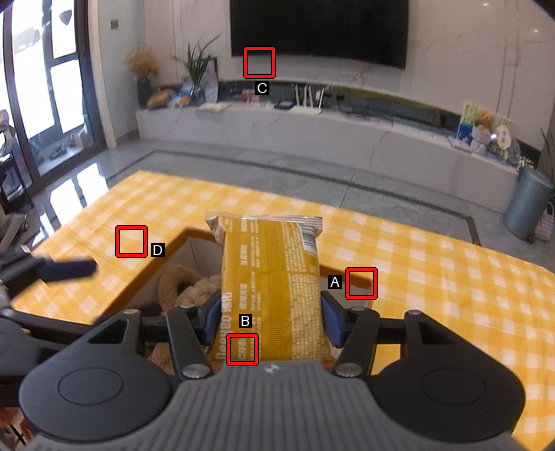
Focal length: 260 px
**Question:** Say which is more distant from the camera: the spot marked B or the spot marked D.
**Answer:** the spot marked D

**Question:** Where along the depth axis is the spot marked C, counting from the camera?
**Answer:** ~1639 millimetres

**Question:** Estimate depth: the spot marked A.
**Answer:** ~230 millimetres

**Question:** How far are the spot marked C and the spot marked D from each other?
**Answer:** ~1770 millimetres

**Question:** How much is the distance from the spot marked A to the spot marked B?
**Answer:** ~158 millimetres

